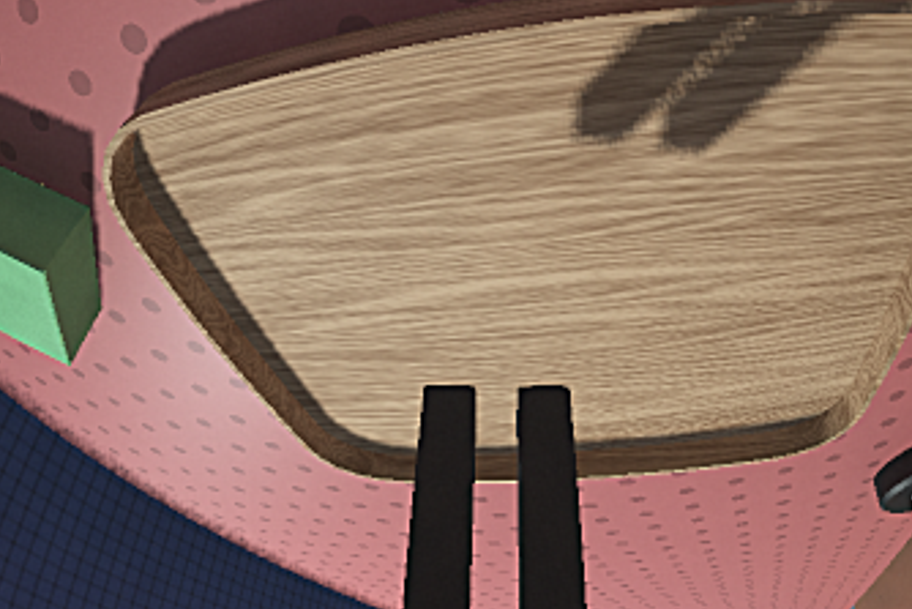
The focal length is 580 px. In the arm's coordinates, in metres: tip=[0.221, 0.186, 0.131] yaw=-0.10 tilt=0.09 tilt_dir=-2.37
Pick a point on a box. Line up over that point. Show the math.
Box: pixel (1, 247)
Spot straight below the gripper: (507, 257)
Gap right in the image ≈ -0.166 m
Gap up in the image ≈ 0.022 m
Image right, in the arm's axes = (cos(yaw), sin(yaw)) = (cos(-0.10), sin(-0.10)) = (0.995, -0.100)
Image up, in the arm's axes = (-sin(yaw), cos(yaw)) = (0.100, 0.995)
Move = gap right × image right + gap up × image up = -0.166 × (0.995, -0.100) + 0.022 × (0.100, 0.995) = (-0.163, 0.038) m
New position = tip + move = (0.221, 0.186) + (-0.163, 0.038) = (0.058, 0.224) m
Distance to move = √((-0.163)² + 0.038²) = 0.167 m
Lined up to begin with (within 0.02 m)? 0.167 ≥ 0.02, so no
